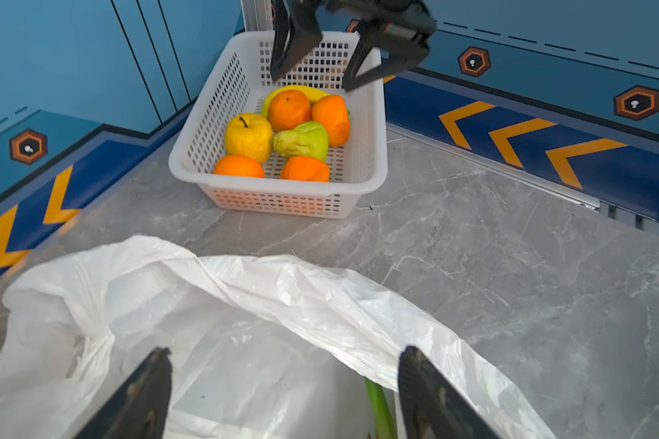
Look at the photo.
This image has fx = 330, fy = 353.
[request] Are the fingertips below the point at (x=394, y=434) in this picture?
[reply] no
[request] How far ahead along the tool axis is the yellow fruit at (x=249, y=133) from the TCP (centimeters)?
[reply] 40.2 centimeters
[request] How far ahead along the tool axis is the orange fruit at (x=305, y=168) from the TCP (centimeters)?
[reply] 33.4 centimeters
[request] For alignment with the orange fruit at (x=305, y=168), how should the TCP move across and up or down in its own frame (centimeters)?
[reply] 3.0 centimeters right, then 9.9 centimeters down
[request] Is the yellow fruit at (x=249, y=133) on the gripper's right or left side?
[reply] left
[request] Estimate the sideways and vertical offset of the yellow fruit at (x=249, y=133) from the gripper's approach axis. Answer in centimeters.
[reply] 4.8 centimeters left, then 7.9 centimeters down
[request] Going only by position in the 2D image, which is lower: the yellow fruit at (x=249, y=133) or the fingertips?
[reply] the fingertips
